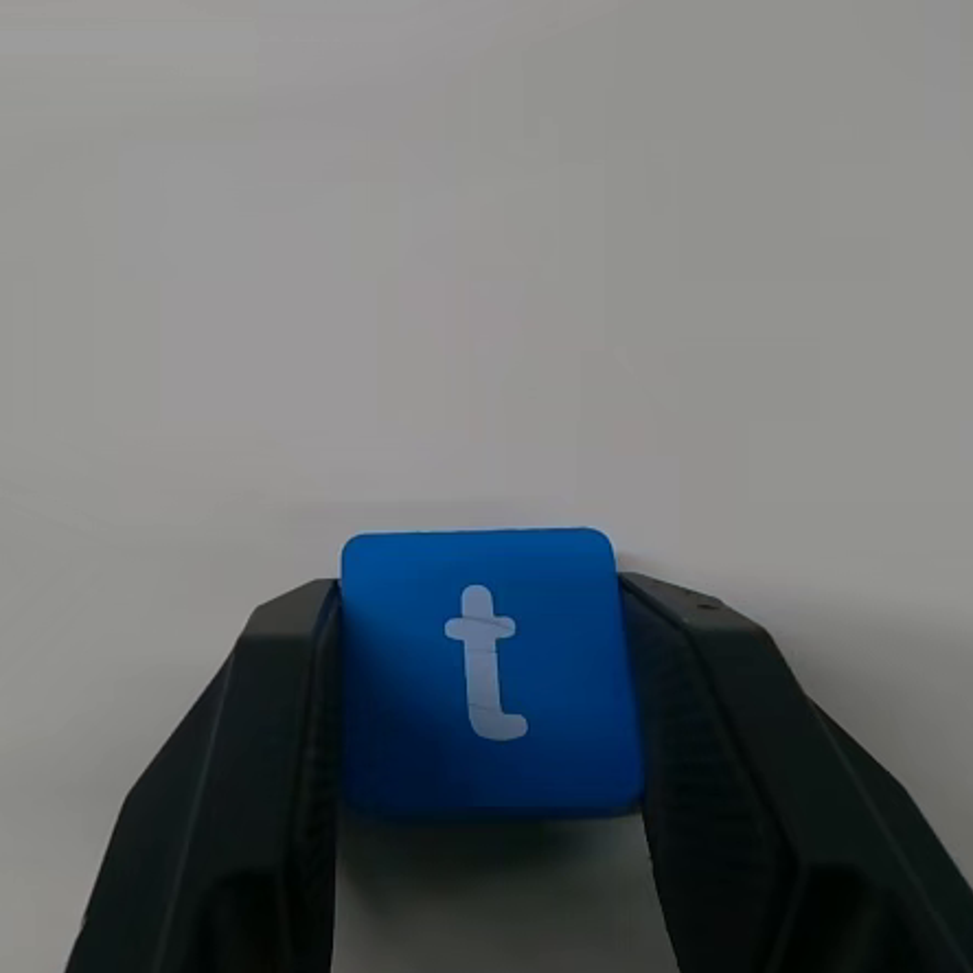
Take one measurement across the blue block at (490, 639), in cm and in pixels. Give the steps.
Real size ≈ 3.0 cm
Edge pixels: (489, 533), (494, 816)
Size in the image = √((494 − 489)² + (816 − 533)²) = 283 px
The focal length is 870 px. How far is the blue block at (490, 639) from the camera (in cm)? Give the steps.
Depth = focal length × real size ÷ size in the image = 870 × 3.0 ÷ 283 = 9.2 cm
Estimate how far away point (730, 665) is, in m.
0.072
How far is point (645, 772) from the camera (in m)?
0.084
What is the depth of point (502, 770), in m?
0.085
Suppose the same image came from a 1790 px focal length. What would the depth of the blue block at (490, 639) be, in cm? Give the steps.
Depth = focal length × real size ÷ size in the image = 1790 × 3.0 ÷ 283 = 19.0 cm
